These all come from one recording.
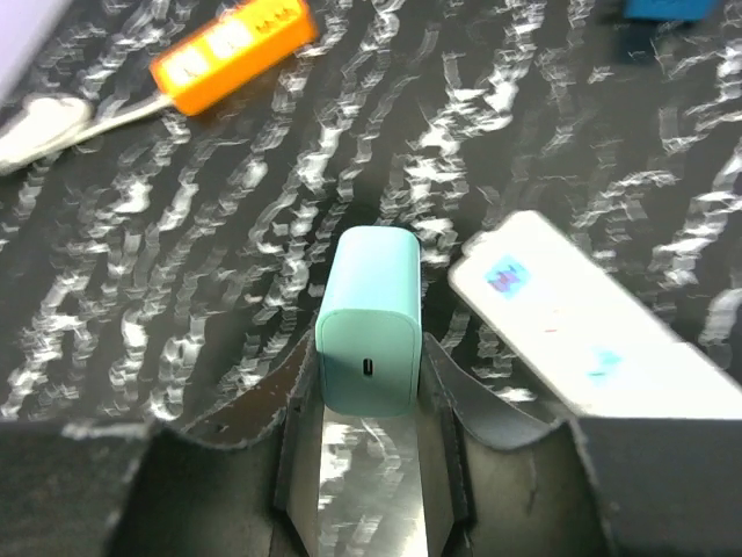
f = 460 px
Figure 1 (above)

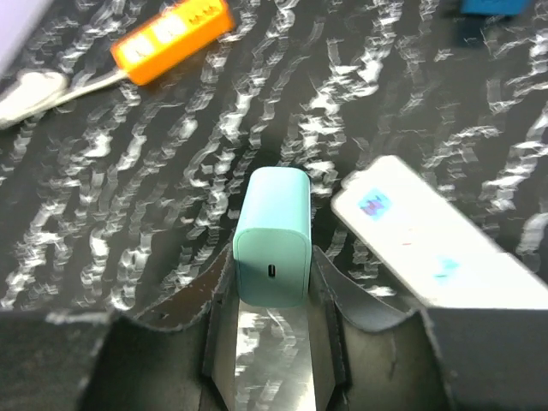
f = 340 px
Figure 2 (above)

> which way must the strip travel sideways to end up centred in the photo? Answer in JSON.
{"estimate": "left"}
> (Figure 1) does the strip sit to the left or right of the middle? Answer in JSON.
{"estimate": "right"}
